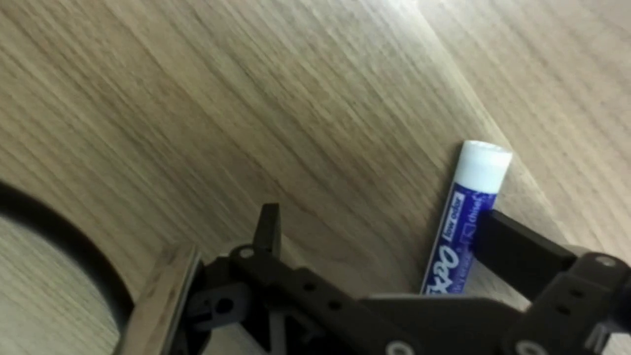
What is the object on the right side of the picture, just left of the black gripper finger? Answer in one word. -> Marker
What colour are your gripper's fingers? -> My gripper's fingers are black.
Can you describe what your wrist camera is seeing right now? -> I see a marker with a white end and a purple-blue printed label on a wood-grain surface, with one of my black gripper fingers beside it. More of my gripper runs along the bottom of the view, and a thick, dark curved shape is at the left edge.
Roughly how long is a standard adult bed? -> About two metres
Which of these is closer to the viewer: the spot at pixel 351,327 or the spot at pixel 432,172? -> spot at pixel 351,327
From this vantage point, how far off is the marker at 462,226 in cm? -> 15.6
